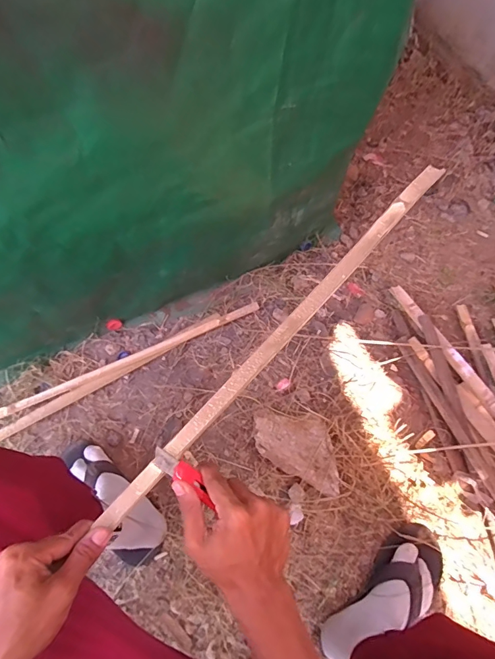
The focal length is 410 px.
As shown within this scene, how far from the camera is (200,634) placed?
0.70 metres

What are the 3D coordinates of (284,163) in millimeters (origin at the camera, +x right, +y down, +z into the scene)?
(59, -266, 668)

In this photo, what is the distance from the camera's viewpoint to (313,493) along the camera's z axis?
769 millimetres

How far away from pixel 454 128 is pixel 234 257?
2.971 feet

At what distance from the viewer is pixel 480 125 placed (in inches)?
50.15

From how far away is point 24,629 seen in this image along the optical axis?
1.059 feet

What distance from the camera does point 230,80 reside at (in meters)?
0.51

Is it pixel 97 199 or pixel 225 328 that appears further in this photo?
pixel 225 328

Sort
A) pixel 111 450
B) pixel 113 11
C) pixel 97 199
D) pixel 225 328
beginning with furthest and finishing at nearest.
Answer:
pixel 225 328 → pixel 111 450 → pixel 97 199 → pixel 113 11

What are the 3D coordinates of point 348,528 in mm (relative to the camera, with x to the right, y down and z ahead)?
(189, 375, 766)

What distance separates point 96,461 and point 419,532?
2.009 feet

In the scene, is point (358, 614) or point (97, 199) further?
point (358, 614)

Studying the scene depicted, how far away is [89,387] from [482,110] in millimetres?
1398

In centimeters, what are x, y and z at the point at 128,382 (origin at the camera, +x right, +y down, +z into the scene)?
(-25.8, 11.5, 90.6)

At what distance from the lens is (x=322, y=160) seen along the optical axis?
71.4 cm

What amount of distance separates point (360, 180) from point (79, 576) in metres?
1.19

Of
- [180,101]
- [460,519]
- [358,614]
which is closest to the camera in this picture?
[180,101]

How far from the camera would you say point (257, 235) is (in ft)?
2.68

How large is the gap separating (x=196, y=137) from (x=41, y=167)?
7.66 inches

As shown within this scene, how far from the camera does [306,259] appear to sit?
40.95 inches

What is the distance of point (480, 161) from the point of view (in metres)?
1.21

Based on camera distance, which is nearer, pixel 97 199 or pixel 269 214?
pixel 97 199

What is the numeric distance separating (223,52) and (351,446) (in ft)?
2.25
